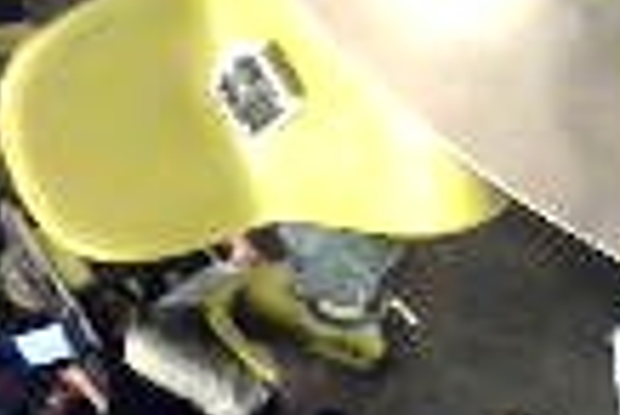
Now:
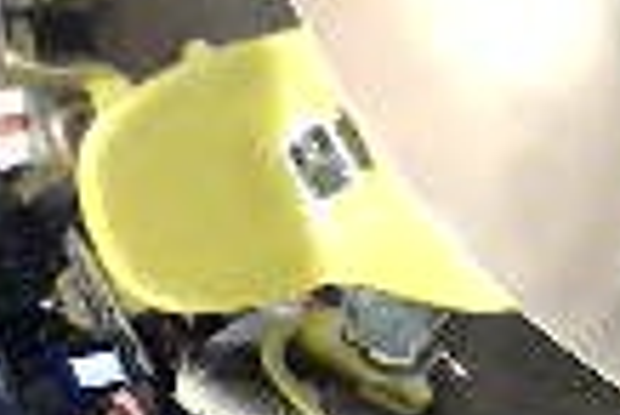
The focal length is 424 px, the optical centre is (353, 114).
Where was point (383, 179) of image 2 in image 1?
[317, 104]
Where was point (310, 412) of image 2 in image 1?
[261, 368]
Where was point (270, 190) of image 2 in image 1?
[201, 129]
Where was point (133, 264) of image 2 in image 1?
[63, 215]
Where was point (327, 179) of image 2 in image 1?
[259, 113]
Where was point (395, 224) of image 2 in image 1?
[332, 153]
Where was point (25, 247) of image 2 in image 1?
out of view
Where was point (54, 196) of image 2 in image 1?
out of view
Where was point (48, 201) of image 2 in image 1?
out of view
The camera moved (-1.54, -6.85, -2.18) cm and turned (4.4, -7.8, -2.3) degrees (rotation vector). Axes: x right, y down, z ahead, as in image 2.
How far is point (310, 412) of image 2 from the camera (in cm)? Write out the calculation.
Match in image 1: (261, 368)
Lens distortion: too large to triangulate
Depth ≈ 104.4 cm
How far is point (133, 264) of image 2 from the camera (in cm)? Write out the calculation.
Match in image 1: (63, 215)
Lens distortion: too large to triangulate
Depth ≈ 63.1 cm
